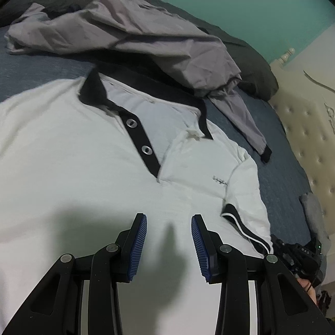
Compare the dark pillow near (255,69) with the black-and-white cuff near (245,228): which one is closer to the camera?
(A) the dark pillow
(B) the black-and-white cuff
B
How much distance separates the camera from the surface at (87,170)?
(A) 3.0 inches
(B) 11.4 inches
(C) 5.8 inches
C
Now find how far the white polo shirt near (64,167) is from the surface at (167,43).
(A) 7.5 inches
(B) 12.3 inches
B
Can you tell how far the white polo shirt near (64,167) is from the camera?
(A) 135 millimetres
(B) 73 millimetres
A
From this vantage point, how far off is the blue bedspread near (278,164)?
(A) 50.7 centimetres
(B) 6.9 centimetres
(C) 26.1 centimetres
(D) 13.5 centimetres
A
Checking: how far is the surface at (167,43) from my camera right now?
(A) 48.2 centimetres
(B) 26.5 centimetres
B
